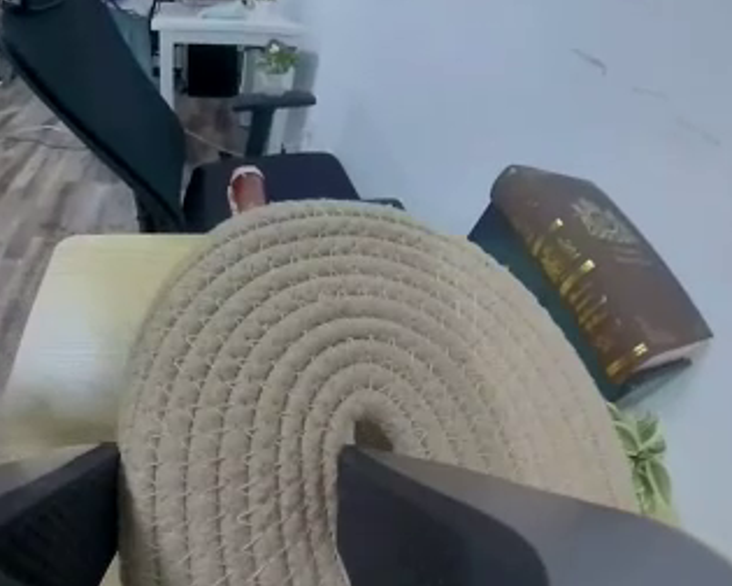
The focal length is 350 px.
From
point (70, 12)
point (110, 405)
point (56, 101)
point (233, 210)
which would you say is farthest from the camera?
point (233, 210)

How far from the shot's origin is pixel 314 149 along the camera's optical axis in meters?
1.347

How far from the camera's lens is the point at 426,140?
75.1 centimetres

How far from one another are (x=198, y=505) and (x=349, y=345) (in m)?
0.062

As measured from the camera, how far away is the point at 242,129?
6.564ft

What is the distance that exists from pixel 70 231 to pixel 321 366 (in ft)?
5.055

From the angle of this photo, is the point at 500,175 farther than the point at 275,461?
Yes

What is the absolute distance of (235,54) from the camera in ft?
6.757

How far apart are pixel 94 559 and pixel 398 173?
34.92 inches

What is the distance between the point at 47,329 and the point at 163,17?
1406 millimetres

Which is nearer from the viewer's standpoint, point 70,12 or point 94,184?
point 70,12

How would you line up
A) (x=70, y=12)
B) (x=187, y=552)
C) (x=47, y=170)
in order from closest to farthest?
(x=187, y=552) < (x=70, y=12) < (x=47, y=170)

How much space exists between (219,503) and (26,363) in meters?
0.236

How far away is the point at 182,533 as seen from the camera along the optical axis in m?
0.071

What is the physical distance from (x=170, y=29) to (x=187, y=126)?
1025 mm

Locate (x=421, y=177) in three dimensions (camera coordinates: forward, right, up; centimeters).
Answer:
(77.9, 12.9, 24.8)

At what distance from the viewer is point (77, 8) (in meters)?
0.368

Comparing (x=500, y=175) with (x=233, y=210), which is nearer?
(x=500, y=175)

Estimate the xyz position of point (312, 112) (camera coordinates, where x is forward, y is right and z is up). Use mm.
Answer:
(1349, -186, 741)

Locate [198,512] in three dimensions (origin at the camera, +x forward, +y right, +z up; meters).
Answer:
(0.075, -0.038, -0.057)

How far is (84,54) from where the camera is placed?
36.8 cm

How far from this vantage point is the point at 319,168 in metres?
1.007

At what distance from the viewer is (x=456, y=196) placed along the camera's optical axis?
68.4 cm
